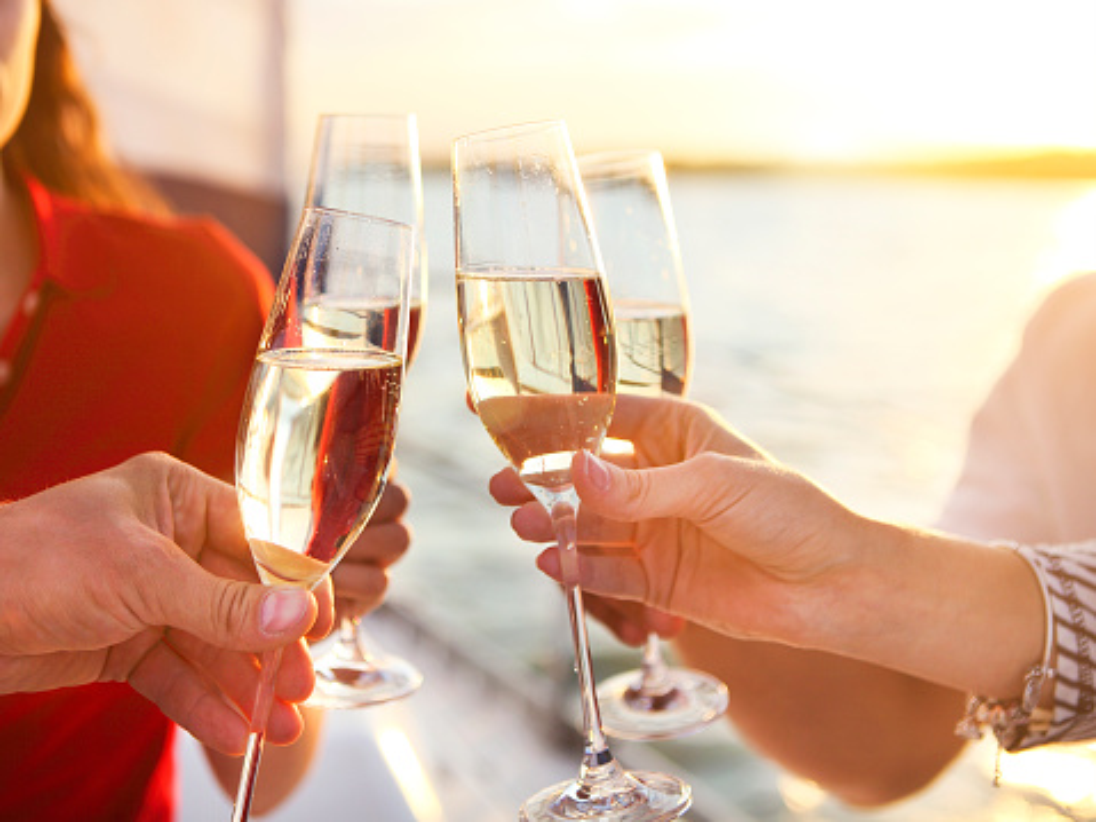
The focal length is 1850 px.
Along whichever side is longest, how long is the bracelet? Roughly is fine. 7 centimeters.
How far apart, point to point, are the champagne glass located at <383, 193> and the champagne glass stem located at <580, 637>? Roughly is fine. 22 centimeters.
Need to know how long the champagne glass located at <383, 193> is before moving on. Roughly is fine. 22 centimeters.
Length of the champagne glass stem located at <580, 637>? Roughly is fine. 8 centimeters.
